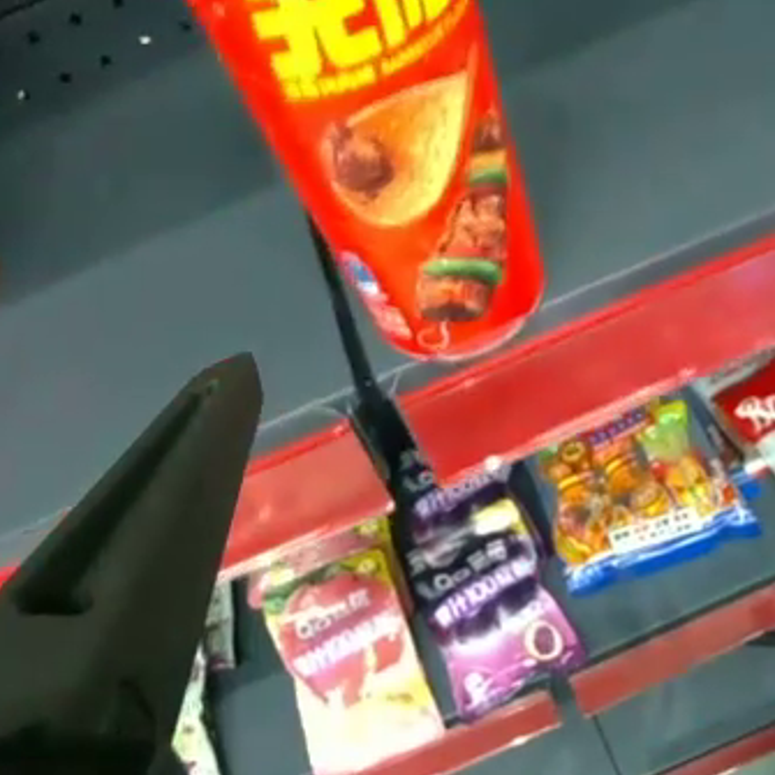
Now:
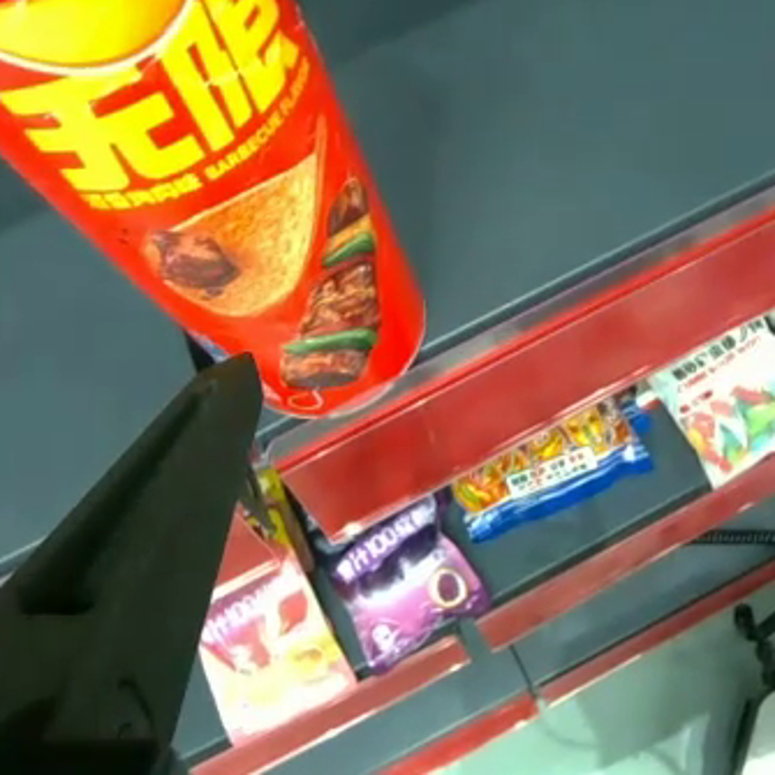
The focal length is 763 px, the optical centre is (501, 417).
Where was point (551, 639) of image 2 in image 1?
[650, 735]
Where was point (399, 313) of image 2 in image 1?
[521, 265]
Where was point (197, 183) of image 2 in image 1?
[373, 77]
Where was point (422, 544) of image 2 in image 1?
[520, 595]
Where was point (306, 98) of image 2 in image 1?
[465, 22]
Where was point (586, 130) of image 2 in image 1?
[701, 132]
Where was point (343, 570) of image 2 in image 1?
[441, 615]
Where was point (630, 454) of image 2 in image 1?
[737, 518]
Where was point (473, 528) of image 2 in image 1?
[572, 581]
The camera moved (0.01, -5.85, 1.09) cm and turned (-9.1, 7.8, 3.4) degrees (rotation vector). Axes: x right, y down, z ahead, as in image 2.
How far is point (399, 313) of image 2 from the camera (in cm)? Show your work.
In image 1: (521, 265)
Lens distortion: small
Corrected for the turn = (521, 265) rotated by (9.1, -7.8, -3.4) degrees = (402, 134)
Parallax in y = 134 - 313 = -179 px
Pixels from centre = 134 - 417 = -283 px
Depth = (focal length × move down - pixels from centre × move ahead) / parallax = (763 × (-5.85) - (-283) × 1.09) / (-179) = (-4463.55 - (-308.47)) / (-179) = -4155.08 / (-179) = 23.2 cm
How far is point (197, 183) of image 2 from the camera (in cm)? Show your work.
In image 1: (373, 77)
Lens distortion: small
Corrected for the turn = (373, 77) rotated by (9.1, -7.8, -3.4) degrees = (219, -84)
Parallax in y = -84 - 183 = -267 px
Pixels from centre = -84 - 417 = -501 px
Depth = (focal length × move down - pixels from centre × move ahead) / parallax = (763 × (-5.85) - (-501) × 1.09) / (-267) = (-4463.55 - (-546.09)) / (-267) = -3917.46 / (-267) = 14.7 cm
